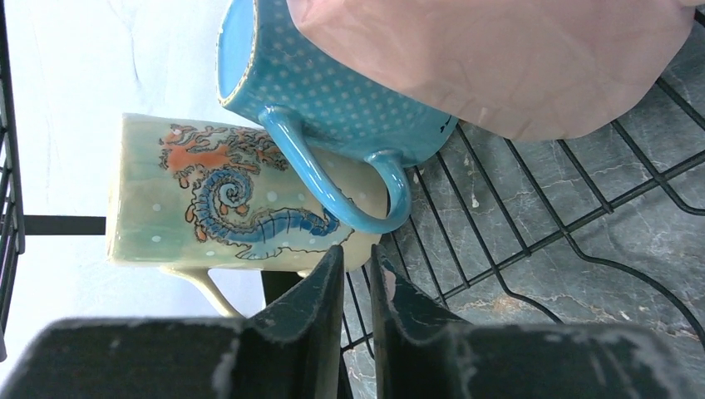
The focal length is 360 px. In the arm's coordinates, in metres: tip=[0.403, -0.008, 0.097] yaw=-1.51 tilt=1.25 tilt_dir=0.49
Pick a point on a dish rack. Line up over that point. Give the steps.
Dish rack: at (446, 228)
Going straight down, the gripper lands at: (472, 247)
Offset right in the picture ≈ -0.018 m
Offset up in the picture ≈ 0.012 m
Picture right, in the arm's axes = (cos(yaw), sin(yaw)) = (cos(-1.51), sin(-1.51)) = (0.061, -0.998)
Picture up, in the arm's axes = (-sin(yaw), cos(yaw)) = (0.998, 0.061)
Move = offset right × picture right + offset up × picture up = -0.018 × (0.061, -0.998) + 0.012 × (0.998, 0.061) = (0.011, 0.019) m
Goal = tip + move = (0.403, -0.008) + (0.011, 0.019) = (0.414, 0.011) m
Length of the move = √(0.011² + 0.019²) = 0.022 m
Lined up to begin with (within 0.02 m)? 0.022 ≥ 0.02, so no
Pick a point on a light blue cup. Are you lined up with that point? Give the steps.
Light blue cup: at (319, 107)
Going straight down, the gripper lands at: (472, 247)
Offset right in the picture ≈ -0.002 m
Offset up in the picture ≈ 0.057 m
Picture right, in the arm's axes = (cos(yaw), sin(yaw)) = (cos(-1.51), sin(-1.51)) = (0.061, -0.998)
Picture up, in the arm's axes = (-sin(yaw), cos(yaw)) = (0.998, 0.061)
Move = offset right × picture right + offset up × picture up = -0.002 × (0.061, -0.998) + 0.057 × (0.998, 0.061) = (0.057, 0.005) m
Goal = tip + move = (0.403, -0.008) + (0.057, 0.005) = (0.460, -0.003) m
Length of the move = √(0.057² + 0.005²) = 0.057 m
Lined up (within 0.02 m)? 0.057 ≥ 0.02, so no
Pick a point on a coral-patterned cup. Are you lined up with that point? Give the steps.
Coral-patterned cup: at (214, 207)
Going straight down, the gripper lands at: (472, 247)
Offset right in the picture ≈ -0.052 m
Offset up in the picture ≈ 0.019 m
Picture right, in the arm's axes = (cos(yaw), sin(yaw)) = (cos(-1.51), sin(-1.51)) = (0.061, -0.998)
Picture up, in the arm's axes = (-sin(yaw), cos(yaw)) = (0.998, 0.061)
Move = offset right × picture right + offset up × picture up = -0.052 × (0.061, -0.998) + 0.019 × (0.998, 0.061) = (0.016, 0.053) m
Goal = tip + move = (0.403, -0.008) + (0.016, 0.053) = (0.419, 0.045) m
Length of the move = √(0.016² + 0.053²) = 0.055 m
Lined up (within 0.02 m)? 0.055 ≥ 0.02, so no
